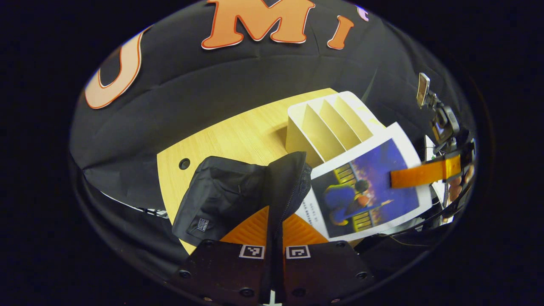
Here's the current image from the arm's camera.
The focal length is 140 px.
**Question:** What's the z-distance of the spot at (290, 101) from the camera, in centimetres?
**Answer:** Approximately 65 centimetres.

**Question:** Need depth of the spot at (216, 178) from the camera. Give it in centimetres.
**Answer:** Approximately 36 centimetres.

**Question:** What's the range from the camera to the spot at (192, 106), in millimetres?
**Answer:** Approximately 398 millimetres.

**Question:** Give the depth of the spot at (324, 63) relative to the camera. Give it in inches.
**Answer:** Approximately 18 inches.

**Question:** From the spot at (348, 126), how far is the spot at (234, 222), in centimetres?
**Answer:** Approximately 46 centimetres.

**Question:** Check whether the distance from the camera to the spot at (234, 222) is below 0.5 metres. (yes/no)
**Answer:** Yes.

